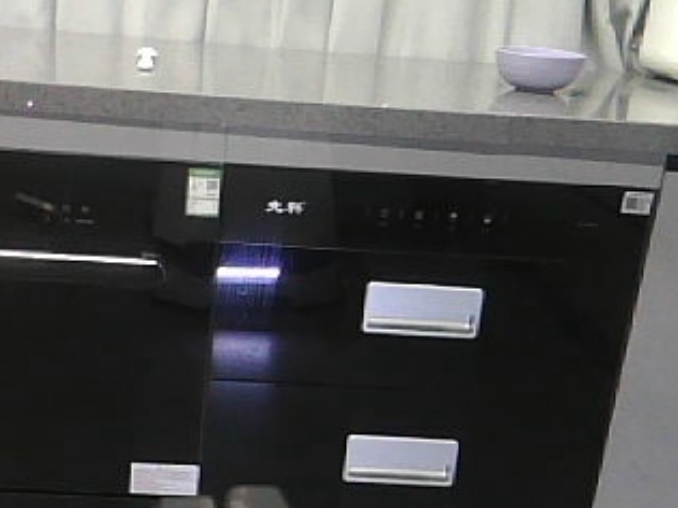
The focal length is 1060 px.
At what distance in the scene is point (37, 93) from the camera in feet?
4.37

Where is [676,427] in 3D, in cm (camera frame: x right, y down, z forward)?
(48.3, 25.2, 162.1)

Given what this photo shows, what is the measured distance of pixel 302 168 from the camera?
1425mm

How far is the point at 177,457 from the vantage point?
1526 millimetres

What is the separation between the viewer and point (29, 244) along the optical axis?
139.7 centimetres

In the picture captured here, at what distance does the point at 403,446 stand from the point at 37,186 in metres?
0.64

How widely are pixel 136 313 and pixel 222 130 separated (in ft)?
0.92

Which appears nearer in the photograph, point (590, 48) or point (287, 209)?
point (287, 209)

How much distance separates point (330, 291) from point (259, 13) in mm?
715

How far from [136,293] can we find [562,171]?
0.59 meters

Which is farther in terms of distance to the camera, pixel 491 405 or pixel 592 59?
pixel 592 59

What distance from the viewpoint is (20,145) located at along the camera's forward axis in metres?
1.36

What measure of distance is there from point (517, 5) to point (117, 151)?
96.9 cm

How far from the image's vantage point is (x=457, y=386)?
1.56 metres

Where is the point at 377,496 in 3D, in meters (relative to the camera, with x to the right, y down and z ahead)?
(0.057, 0.359, 1.595)

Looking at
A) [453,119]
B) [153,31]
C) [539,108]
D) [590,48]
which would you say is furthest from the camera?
[590,48]

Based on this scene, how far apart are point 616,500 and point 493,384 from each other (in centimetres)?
27.5

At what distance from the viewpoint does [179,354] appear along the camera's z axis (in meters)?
1.48

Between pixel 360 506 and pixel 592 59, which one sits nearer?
pixel 360 506

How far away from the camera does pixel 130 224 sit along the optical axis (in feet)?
4.63

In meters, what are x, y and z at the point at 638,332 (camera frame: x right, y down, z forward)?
(0.414, 0.111, 1.565)

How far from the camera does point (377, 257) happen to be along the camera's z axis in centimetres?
148.0

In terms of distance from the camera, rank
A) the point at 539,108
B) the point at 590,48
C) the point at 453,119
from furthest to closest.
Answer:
the point at 590,48 > the point at 539,108 > the point at 453,119
